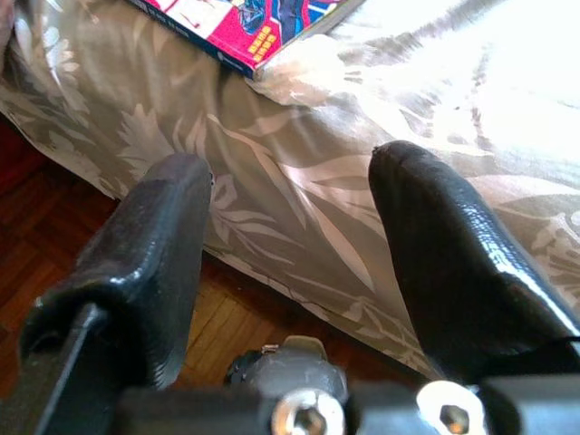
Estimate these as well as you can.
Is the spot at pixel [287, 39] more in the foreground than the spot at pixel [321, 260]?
Yep
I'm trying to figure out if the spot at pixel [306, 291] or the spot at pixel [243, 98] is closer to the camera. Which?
The spot at pixel [243, 98]
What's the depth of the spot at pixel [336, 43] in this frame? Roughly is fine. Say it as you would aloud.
Two hundred fifty-six millimetres
